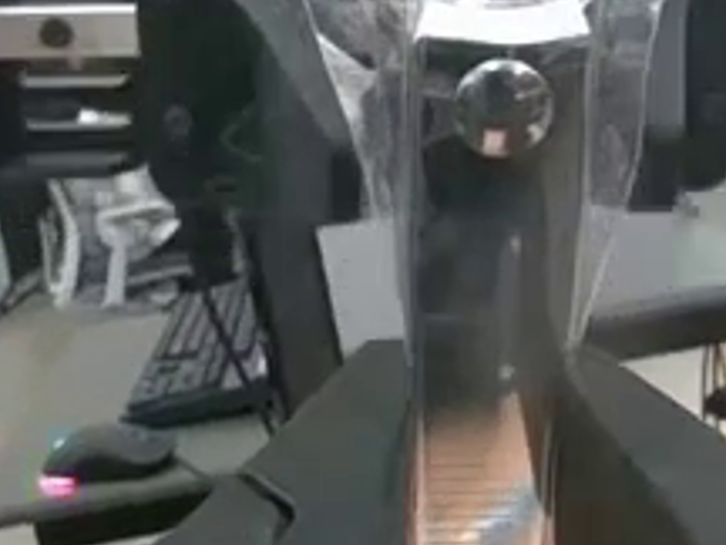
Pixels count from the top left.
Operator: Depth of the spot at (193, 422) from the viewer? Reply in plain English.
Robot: Seen from the camera, the spot at (193, 422) lies at a depth of 105.4cm.
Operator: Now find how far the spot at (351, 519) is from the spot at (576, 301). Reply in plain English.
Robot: From the spot at (576, 301) to the spot at (351, 519) it is 4.4cm.
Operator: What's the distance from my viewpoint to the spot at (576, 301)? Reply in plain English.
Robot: The spot at (576, 301) lies at roughly 10.6cm from the camera.
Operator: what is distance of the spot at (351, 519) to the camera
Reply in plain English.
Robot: Seen from the camera, the spot at (351, 519) lies at a depth of 7.0cm.
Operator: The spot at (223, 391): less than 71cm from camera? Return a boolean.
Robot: false
